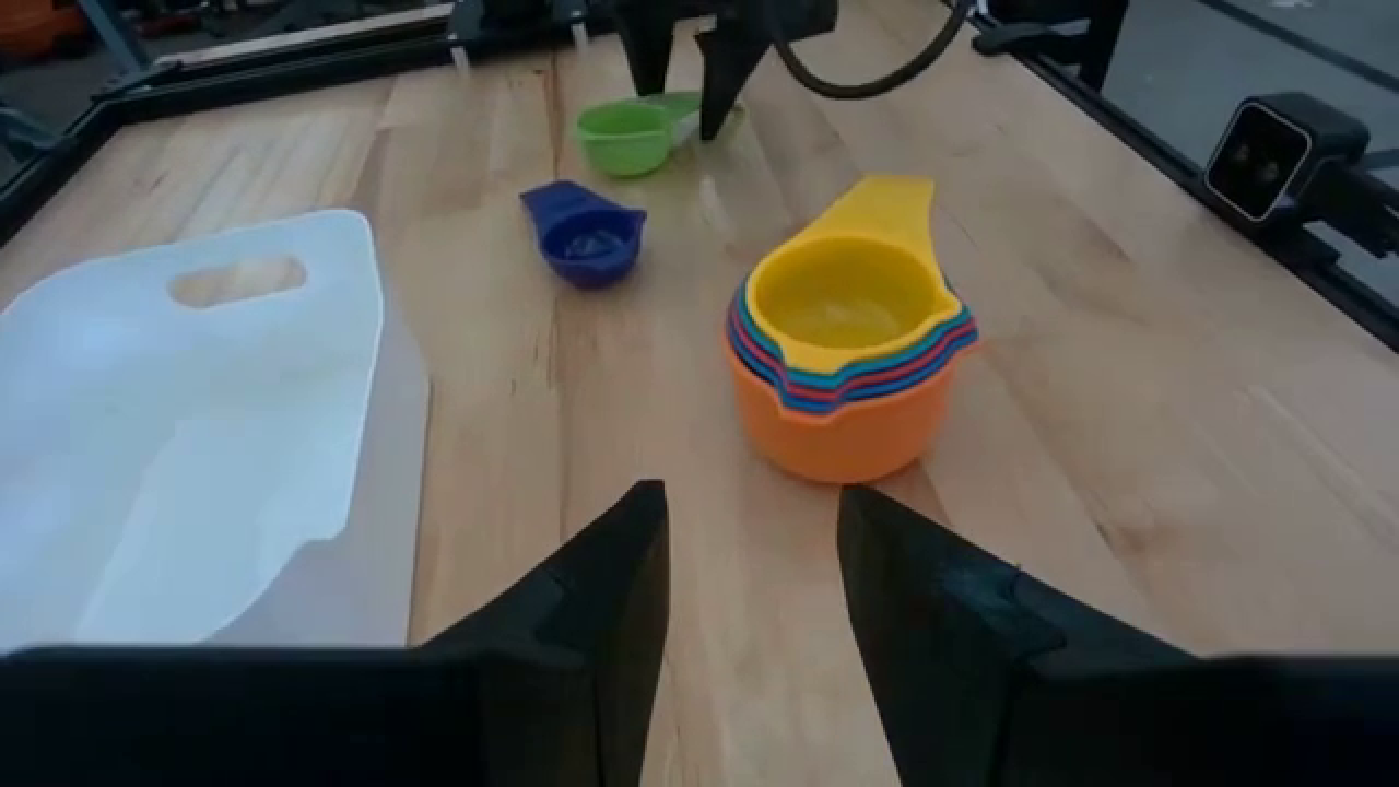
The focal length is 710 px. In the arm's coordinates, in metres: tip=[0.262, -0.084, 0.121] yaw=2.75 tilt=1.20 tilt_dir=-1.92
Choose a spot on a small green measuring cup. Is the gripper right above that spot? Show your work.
Small green measuring cup: at (628, 138)
Spot straight below the gripper: below the picture
Error right in the picture ~ -0.065 m
Error up in the picture ~ 0.346 m
Picture right, in the arm's axes = (cos(yaw), sin(yaw)) = (cos(2.75), sin(2.75)) = (-0.924, 0.382)
Picture up, in the arm's axes = (-sin(yaw), cos(yaw)) = (-0.382, -0.924)
Move = error right * picture right + error up * picture up = -0.065 * (-0.924, 0.382) + 0.346 * (-0.382, -0.924) = (-0.072, -0.345) m
Goal = tip + move = (0.262, -0.084) + (-0.072, -0.345) = (0.190, -0.429) m
Distance to move = sqrt((-0.072)**2 + (-0.345)**2) = 0.352 m
Lined up (within 0.02 m)? 0.352 >= 0.02, so no
